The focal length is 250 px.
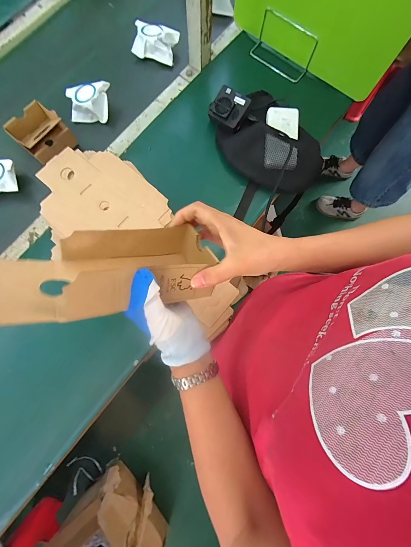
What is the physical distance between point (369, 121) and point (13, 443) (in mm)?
1548

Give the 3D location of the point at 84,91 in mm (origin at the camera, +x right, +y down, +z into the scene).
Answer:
(-290, -438, 606)

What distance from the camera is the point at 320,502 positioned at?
0.155m

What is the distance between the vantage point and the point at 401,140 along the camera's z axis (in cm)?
77.8

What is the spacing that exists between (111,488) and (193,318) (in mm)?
1033

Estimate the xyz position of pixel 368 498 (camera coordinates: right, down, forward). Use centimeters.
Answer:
(9.1, 12.6, 14.1)

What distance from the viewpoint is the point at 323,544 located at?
5.73 inches

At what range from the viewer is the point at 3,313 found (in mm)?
220

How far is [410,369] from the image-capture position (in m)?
0.166

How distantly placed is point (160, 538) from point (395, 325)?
1.285 metres

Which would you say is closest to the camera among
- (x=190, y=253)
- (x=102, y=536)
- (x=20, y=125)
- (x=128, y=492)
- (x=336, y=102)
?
(x=190, y=253)

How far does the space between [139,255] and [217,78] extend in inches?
23.78

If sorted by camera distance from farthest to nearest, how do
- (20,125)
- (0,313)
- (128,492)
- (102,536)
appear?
(128,492)
(102,536)
(20,125)
(0,313)

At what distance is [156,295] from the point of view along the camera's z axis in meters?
0.253

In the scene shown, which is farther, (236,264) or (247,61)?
(247,61)

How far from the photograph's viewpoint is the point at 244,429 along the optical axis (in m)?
0.304

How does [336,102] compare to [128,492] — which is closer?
[336,102]

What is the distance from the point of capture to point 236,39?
2.156 feet

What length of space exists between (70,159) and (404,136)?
0.939 m

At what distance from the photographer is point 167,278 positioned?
265 mm

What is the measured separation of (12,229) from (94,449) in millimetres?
1058

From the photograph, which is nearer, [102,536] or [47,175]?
[47,175]

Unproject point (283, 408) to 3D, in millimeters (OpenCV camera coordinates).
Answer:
(68, 119, 221)
